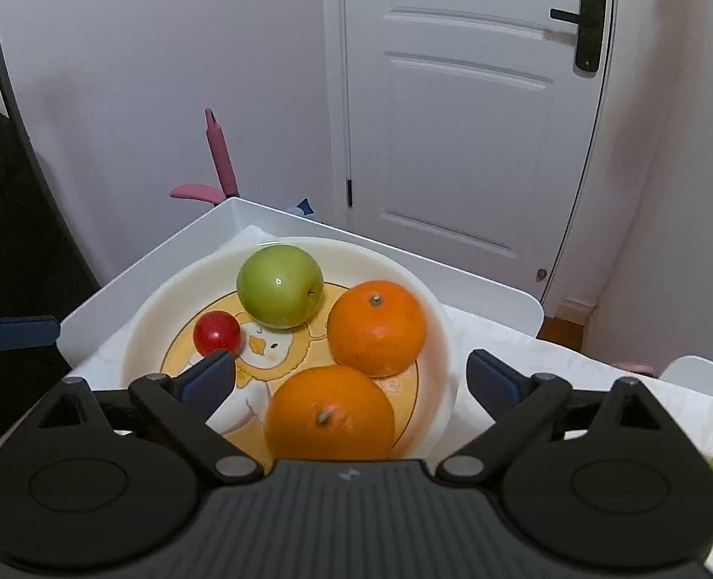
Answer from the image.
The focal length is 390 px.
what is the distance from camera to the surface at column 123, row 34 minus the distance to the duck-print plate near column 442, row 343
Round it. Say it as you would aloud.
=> Twenty-nine centimetres
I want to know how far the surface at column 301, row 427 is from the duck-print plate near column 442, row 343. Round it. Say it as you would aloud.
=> Eleven centimetres
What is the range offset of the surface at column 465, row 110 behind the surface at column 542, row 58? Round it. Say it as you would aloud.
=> Twenty-one centimetres
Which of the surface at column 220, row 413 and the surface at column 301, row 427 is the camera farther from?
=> The surface at column 220, row 413
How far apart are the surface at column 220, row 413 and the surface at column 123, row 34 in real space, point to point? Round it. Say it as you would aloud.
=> Seventy-one centimetres
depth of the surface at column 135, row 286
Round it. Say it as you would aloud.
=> Twenty-five centimetres
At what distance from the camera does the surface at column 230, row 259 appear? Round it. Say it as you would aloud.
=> Twenty-seven centimetres
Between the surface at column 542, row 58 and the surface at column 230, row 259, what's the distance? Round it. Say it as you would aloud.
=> Ninety-three centimetres
